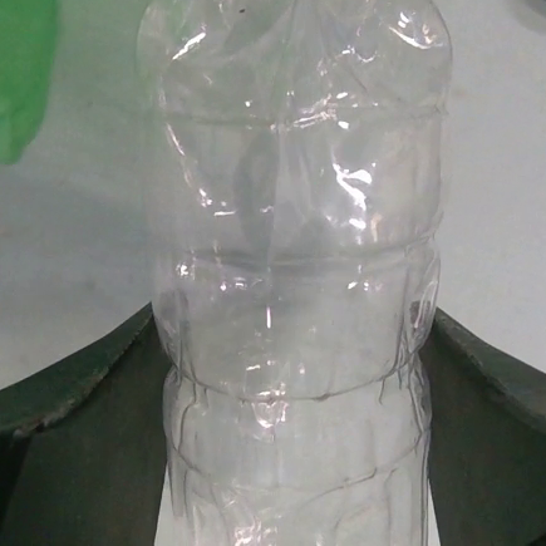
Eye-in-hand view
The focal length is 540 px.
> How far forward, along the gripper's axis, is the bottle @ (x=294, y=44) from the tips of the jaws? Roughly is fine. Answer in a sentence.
Only counting the approach direction, the bottle @ (x=294, y=44) is forward of the fingertip plane by 2 inches.
